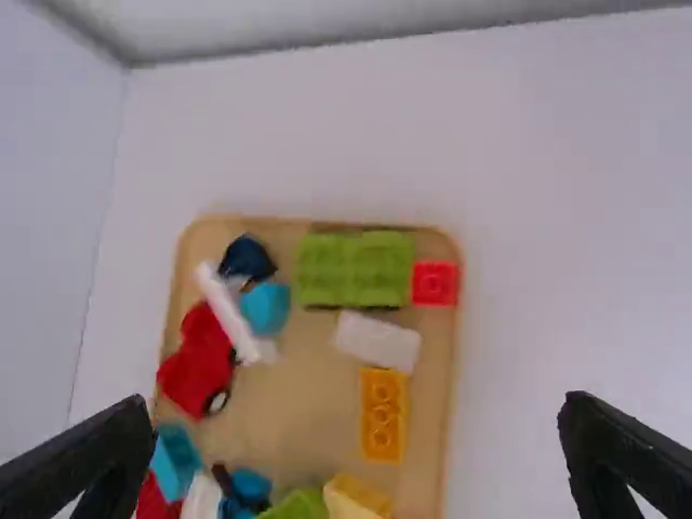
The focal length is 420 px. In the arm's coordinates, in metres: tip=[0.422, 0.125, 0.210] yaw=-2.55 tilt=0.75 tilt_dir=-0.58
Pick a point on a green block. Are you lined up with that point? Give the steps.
Green block: at (355, 268)
Where the gripper would land, going straight down: (467, 375)
Error right in the image ~ -0.075 m
Error up in the image ~ 0.080 m
Image right, in the arm's axes = (cos(yaw), sin(yaw)) = (cos(-2.55), sin(-2.55)) = (-0.830, -0.558)
Image up, in the arm's axes = (-sin(yaw), cos(yaw)) = (0.558, -0.830)
Move = error right * image right + error up * image up = -0.075 * (-0.830, -0.558) + 0.080 * (0.558, -0.830) = (0.107, -0.025) m
Goal = tip + move = (0.422, 0.125) + (0.107, -0.025) = (0.529, 0.100) m
Distance to move = sqrt(0.107**2 + (-0.025)**2) = 0.110 m
Lined up (within 0.02 m)? 0.110 >= 0.02, so no
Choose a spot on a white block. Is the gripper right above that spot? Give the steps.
White block: at (375, 341)
Where the gripper would land, going straight down: (467, 375)
Error right in the image ~ -0.064 m
Error up in the image ~ 0.026 m
Image right, in the arm's axes = (cos(yaw), sin(yaw)) = (cos(-2.55), sin(-2.55)) = (-0.830, -0.558)
Image up, in the arm's axes = (-sin(yaw), cos(yaw)) = (0.558, -0.830)
Move = error right * image right + error up * image up = -0.064 * (-0.830, -0.558) + 0.026 * (0.558, -0.830) = (0.068, 0.014) m
Goal = tip + move = (0.422, 0.125) + (0.068, 0.014) = (0.490, 0.139) m
Distance to move = sqrt(0.068**2 + 0.014**2) = 0.069 m
Lined up (within 0.02 m)? 0.069 >= 0.02, so no
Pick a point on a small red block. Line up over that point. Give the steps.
Small red block: at (435, 282)
Where the gripper would land, going straight down: (467, 375)
Error right in the image ~ -0.016 m
Error up in the image ~ 0.066 m
Image right, in the arm's axes = (cos(yaw), sin(yaw)) = (cos(-2.55), sin(-2.55)) = (-0.830, -0.558)
Image up, in the arm's axes = (-sin(yaw), cos(yaw)) = (0.558, -0.830)
Move = error right * image right + error up * image up = -0.016 * (-0.830, -0.558) + 0.066 * (0.558, -0.830) = (0.050, -0.046) m
Goal = tip + move = (0.422, 0.125) + (0.050, -0.046) = (0.472, 0.079) m
Distance to move = sqrt(0.050**2 + (-0.046)**2) = 0.068 m
Lined up to begin with (within 0.02 m)? 0.068 >= 0.02, so no
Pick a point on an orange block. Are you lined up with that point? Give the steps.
Orange block: at (384, 414)
Where the gripper would land, going straight down: (467, 375)
Error right in the image ~ -0.058 m
Error up in the image ~ -0.026 m
Image right, in the arm's axes = (cos(yaw), sin(yaw)) = (cos(-2.55), sin(-2.55)) = (-0.830, -0.558)
Image up, in the arm's axes = (-sin(yaw), cos(yaw)) = (0.558, -0.830)
Move = error right * image right + error up * image up = -0.058 * (-0.830, -0.558) + (-0.026) * (0.558, -0.830) = (0.034, 0.054) m
Goal = tip + move = (0.422, 0.125) + (0.034, 0.054) = (0.456, 0.179) m
Distance to move = sqrt(0.034**2 + 0.054**2) = 0.064 m
Lined up (within 0.02 m)? 0.064 >= 0.02, so no
